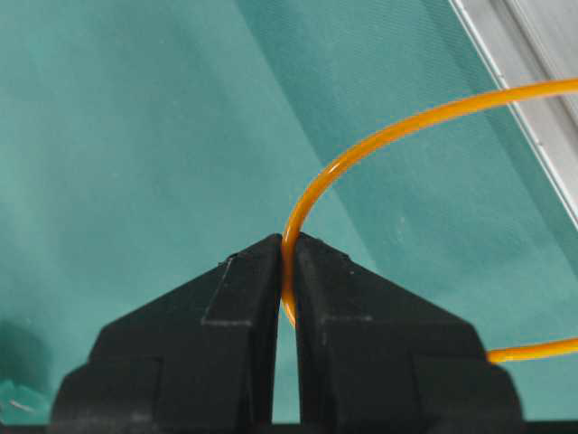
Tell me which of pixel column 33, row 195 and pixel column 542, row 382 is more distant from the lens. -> pixel column 33, row 195
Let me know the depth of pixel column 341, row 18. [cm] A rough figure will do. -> 27
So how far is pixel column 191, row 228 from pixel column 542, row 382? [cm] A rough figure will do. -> 19
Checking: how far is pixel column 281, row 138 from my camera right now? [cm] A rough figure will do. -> 29
